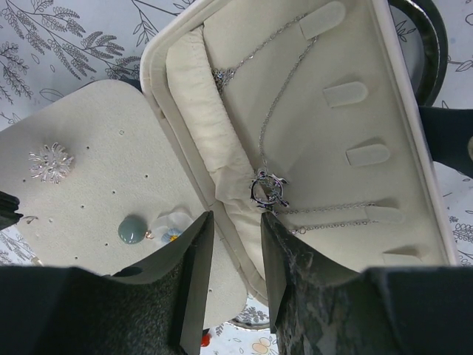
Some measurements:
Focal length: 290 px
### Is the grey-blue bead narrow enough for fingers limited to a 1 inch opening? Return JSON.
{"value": true}

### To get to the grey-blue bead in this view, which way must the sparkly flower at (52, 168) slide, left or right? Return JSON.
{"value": "right"}

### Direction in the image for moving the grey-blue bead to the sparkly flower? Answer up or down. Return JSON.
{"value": "up"}

